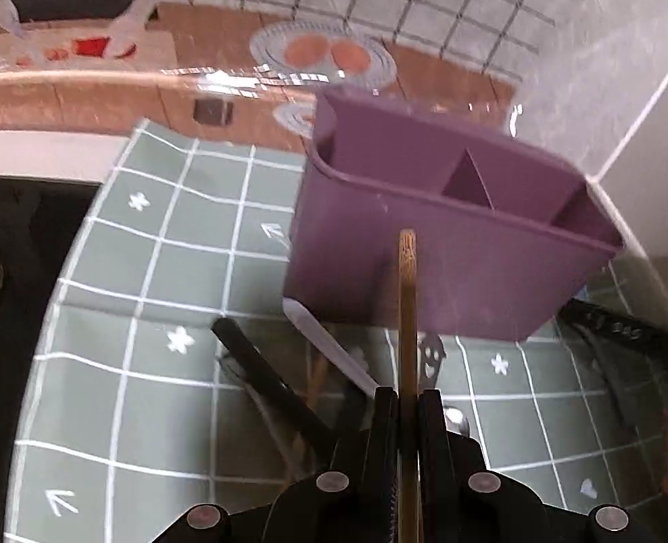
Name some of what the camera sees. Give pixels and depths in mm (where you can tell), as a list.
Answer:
- wooden chopstick (407, 306)
- purple divided utensil holder (458, 232): 188 mm
- green grid mat (147, 347): 201 mm
- white plastic spoon (329, 347): 231 mm

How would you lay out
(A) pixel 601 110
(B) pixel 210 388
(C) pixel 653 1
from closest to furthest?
(B) pixel 210 388 < (C) pixel 653 1 < (A) pixel 601 110

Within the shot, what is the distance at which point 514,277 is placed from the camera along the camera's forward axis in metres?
0.213

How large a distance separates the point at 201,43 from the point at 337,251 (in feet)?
0.701

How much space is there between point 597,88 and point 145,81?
395 mm

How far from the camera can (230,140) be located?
0.329 meters

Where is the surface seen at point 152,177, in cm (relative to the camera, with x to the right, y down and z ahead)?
(-13.3, -6.7, 27.5)

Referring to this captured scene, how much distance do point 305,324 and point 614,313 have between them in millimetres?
189

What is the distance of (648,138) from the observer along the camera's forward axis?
0.312 meters

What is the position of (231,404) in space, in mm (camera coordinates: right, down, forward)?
(-53, 65, 196)

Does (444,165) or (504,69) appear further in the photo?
(504,69)

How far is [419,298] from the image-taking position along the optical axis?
0.227 metres

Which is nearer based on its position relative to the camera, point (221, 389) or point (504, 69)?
point (221, 389)

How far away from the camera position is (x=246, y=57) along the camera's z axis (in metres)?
0.290

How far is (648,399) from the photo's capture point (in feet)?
0.819

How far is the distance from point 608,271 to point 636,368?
9.8 cm

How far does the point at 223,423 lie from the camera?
189 mm

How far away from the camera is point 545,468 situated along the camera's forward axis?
207mm
